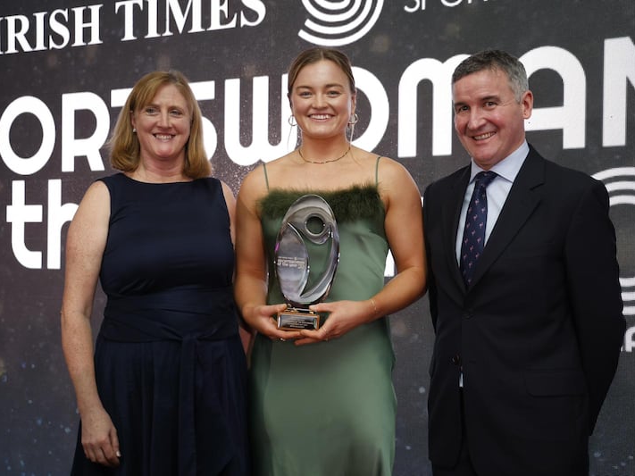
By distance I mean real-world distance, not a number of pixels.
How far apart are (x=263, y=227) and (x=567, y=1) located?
188 centimetres

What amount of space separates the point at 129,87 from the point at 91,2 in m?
0.53

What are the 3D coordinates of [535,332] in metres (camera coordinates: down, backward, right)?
(0.23, -1.74, 0.52)

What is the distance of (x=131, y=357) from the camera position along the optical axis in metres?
2.04

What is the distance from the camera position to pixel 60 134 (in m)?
4.04

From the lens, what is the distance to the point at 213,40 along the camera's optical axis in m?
3.73

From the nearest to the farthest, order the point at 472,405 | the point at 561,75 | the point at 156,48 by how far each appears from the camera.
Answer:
1. the point at 472,405
2. the point at 561,75
3. the point at 156,48

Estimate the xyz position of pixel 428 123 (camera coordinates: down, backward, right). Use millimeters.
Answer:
(-525, -3338, 509)

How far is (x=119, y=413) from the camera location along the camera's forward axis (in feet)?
6.70

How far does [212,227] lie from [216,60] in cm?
182

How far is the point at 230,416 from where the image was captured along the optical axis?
2051 mm

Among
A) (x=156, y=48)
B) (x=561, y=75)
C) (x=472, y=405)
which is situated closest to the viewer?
(x=472, y=405)

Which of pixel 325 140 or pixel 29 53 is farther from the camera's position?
pixel 29 53

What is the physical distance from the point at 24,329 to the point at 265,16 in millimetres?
2207

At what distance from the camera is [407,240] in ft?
6.63

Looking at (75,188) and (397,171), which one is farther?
(75,188)

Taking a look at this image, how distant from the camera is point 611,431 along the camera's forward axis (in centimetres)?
311

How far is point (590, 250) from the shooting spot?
1.70m

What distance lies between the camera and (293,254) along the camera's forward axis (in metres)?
1.96

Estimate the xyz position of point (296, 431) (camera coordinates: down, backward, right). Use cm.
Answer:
(54, -202, -6)

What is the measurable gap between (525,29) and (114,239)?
2.06 m

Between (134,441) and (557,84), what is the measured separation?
2234mm
